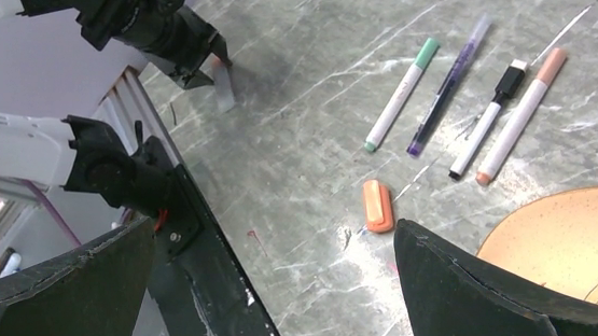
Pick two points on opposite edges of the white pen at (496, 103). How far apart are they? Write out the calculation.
Actual span ≈ 11.1 cm
Endpoints: (451, 178), (523, 61)
Span in pixels = √((523 − 451)² + (178 − 61)²) = 137 px
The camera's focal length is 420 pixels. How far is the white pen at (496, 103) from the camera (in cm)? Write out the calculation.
Distance = focal length × actual span ÷ span in pixels = 420 × 11.1 ÷ 137 = 34.0 cm
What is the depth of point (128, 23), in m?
0.409
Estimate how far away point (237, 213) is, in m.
0.494
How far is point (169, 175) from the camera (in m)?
0.571
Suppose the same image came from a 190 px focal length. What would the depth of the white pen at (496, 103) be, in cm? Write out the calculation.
Distance = focal length × actual span ÷ span in pixels = 190 × 11.1 ÷ 137 = 15.4 cm
